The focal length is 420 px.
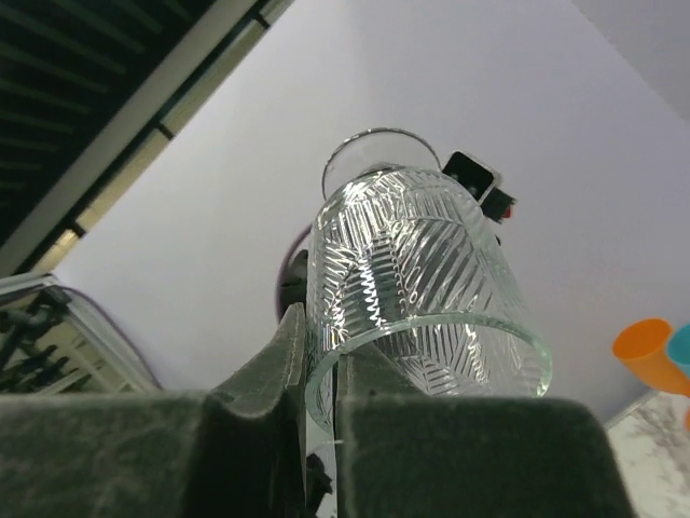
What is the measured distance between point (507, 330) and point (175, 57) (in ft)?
9.786

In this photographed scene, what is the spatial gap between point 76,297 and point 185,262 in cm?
23.8

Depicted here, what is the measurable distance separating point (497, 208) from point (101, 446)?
0.340m

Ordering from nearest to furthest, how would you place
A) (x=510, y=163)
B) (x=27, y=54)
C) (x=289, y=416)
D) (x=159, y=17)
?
(x=289, y=416) < (x=510, y=163) < (x=27, y=54) < (x=159, y=17)

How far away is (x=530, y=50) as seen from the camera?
70.2 centimetres

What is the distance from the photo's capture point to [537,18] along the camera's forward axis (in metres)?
0.693

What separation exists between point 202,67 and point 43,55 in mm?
825

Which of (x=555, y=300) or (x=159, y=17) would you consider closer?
(x=555, y=300)

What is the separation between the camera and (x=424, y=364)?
0.518 feet

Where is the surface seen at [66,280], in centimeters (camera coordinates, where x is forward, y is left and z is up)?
(86.1, 58.1, -3.7)

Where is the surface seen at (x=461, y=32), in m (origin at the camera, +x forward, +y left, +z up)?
(0.709, -0.192, 0.387)

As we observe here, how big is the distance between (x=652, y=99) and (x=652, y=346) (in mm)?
409

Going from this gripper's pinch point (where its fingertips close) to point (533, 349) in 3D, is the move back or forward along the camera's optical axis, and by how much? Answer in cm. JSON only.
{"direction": "back", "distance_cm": 2.4}

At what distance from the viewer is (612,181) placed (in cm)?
72.2

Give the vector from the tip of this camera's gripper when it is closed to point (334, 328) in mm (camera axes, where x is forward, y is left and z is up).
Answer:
(-37, -2, 2)

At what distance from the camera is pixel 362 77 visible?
2.418 feet

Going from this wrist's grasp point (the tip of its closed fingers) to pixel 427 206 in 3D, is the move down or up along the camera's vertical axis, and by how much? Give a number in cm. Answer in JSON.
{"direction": "up", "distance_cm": 3.7}

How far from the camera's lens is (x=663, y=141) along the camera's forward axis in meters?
0.704

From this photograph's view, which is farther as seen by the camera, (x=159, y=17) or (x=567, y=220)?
(x=159, y=17)

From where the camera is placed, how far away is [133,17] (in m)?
2.403

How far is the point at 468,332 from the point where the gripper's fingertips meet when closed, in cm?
5.1

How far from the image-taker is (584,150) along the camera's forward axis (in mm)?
719

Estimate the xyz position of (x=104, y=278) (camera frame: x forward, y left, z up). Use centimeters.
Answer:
(85.1, 49.6, -3.4)

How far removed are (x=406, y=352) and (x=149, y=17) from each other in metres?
3.013

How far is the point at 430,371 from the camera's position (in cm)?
15.6

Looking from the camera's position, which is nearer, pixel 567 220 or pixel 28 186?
pixel 567 220

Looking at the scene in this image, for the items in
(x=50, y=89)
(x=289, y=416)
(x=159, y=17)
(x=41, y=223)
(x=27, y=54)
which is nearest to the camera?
(x=289, y=416)
